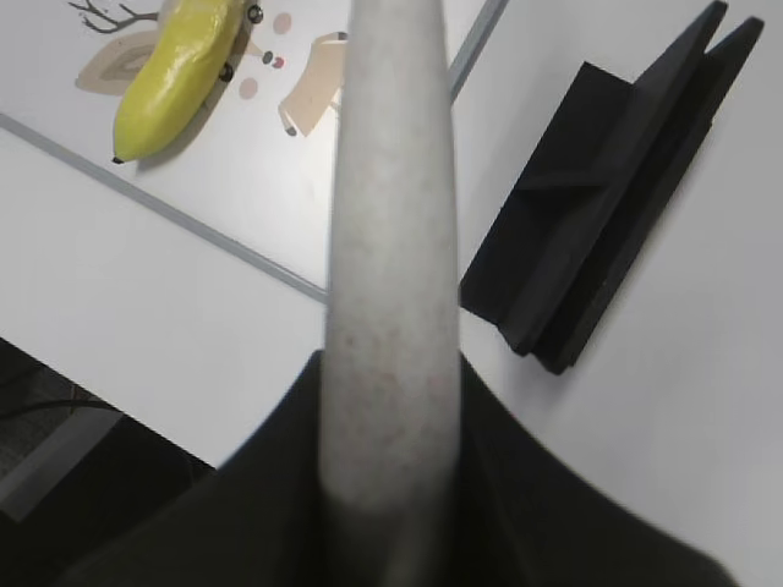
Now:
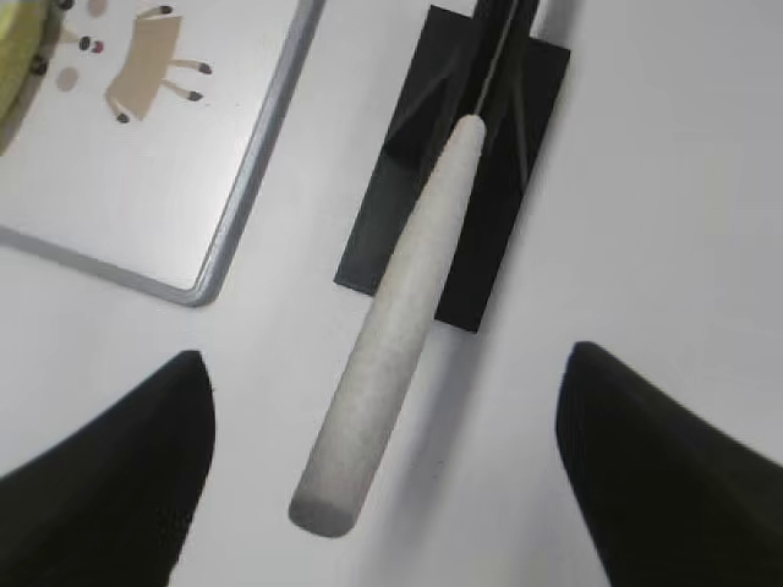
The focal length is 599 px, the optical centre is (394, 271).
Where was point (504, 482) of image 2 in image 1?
hidden
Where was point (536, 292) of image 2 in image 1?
[633, 346]
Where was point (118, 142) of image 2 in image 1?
[283, 152]
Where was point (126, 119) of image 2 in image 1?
[294, 132]
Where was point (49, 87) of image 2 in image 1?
[232, 93]
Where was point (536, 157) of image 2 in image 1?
[659, 221]
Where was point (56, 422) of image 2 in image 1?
[206, 378]
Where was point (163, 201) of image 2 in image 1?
[315, 210]
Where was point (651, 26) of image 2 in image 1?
out of view
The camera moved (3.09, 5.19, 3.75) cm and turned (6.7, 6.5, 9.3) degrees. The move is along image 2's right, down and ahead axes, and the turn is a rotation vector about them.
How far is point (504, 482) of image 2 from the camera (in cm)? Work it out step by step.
Match in image 1: hidden, so can't triangulate
Depth by eye ~ 30.1 cm
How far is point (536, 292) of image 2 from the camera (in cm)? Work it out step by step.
Match in image 1: (633, 346)
Lens distortion: small
Corrected for the turn = (633, 346) rotated by (-6.7, -6.5, -9.3) degrees = (575, 380)
Disparity in y = 380 - 292 = 88 px
Pixels from centre = 380 - 271 = 109 px
Depth = (focal length * move down - pixels from centre * move ahead) / disparity = (599 * 5.19 - 109 * 3.75) / 88 = (3108.81 - 408.75) / 88 = 2700.06 / 88 = 30.7 cm
